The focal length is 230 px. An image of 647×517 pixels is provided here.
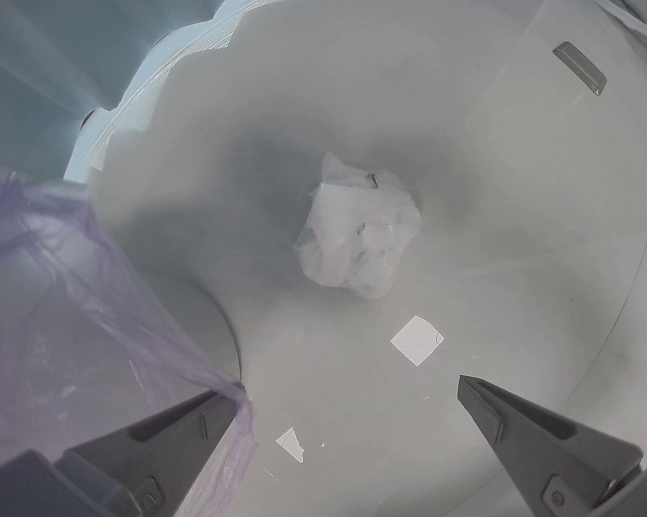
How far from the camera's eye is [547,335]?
0.577 ft

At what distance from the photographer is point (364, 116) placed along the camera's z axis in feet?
0.783

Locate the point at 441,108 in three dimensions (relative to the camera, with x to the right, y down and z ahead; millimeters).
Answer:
(135, -183, 228)

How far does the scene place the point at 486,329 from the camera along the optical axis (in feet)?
0.624

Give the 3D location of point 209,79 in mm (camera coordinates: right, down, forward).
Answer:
(-177, -266, 284)

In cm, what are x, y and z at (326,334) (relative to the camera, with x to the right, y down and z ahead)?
(0.2, 7.1, 21.3)

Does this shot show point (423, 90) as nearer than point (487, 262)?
No

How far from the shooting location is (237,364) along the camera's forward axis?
216 millimetres

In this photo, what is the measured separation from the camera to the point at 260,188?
24.3 cm

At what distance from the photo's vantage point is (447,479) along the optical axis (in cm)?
17.0

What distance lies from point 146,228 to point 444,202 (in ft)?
1.155

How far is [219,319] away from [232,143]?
0.200 meters

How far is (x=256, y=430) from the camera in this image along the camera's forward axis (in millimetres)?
210

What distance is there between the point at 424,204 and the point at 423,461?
0.275 metres

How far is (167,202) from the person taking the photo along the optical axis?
0.261 m

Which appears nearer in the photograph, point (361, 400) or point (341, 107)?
point (361, 400)

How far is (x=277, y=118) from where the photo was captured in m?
0.253

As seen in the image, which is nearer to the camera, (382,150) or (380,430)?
(380,430)

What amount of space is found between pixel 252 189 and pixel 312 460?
0.299m

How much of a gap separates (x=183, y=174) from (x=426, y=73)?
33.4cm

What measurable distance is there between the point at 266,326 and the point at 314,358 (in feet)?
0.186
